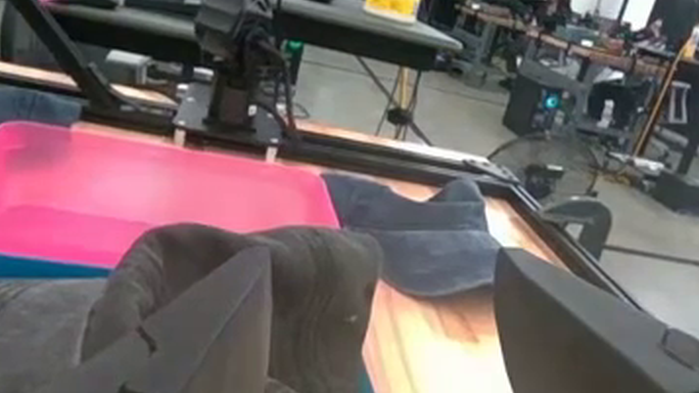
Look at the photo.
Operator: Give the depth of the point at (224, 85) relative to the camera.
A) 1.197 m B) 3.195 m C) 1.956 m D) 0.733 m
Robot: D
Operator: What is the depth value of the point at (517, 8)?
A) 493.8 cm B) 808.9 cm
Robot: A
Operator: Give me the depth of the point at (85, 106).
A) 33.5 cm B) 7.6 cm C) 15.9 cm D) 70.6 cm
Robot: D
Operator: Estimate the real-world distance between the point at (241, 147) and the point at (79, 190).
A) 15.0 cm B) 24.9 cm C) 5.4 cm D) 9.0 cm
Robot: B
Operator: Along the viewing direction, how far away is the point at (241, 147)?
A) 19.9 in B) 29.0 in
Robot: B
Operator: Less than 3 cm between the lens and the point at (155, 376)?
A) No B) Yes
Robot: A
